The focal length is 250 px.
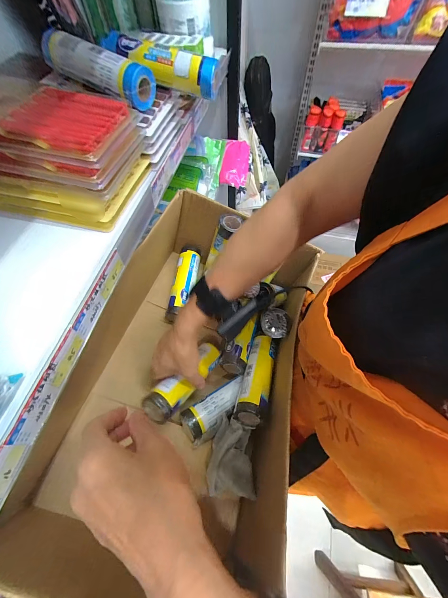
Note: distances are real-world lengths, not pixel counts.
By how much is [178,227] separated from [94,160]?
10.79 inches

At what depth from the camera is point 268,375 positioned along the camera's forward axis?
1.407 feet

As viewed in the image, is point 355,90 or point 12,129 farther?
point 355,90

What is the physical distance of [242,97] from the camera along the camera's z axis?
987 millimetres

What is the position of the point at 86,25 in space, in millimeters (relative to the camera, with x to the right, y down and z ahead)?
(-290, -573, 531)

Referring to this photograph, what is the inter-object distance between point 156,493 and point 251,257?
0.23 m

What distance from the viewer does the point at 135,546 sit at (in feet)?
0.48

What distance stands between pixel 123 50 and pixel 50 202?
23.8 cm

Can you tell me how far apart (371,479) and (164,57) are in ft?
1.72

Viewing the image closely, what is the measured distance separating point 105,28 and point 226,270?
0.66 m

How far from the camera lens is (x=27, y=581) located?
205mm

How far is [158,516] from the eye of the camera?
15.1cm

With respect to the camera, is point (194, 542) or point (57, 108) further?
point (57, 108)

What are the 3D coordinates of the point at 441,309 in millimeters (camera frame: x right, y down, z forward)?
(112, 5, 130)

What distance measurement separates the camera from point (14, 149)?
26.7cm

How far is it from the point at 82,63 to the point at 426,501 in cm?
55.2

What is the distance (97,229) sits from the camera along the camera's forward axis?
0.33 meters

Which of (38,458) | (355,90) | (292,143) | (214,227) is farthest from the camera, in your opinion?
(292,143)

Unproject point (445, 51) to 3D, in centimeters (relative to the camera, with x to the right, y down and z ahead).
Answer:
(11.9, -13.3, 13.6)

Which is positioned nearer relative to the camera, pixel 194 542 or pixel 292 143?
pixel 194 542

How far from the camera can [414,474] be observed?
0.16 m

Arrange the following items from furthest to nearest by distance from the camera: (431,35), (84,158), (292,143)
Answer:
1. (292,143)
2. (431,35)
3. (84,158)

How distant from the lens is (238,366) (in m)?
0.46
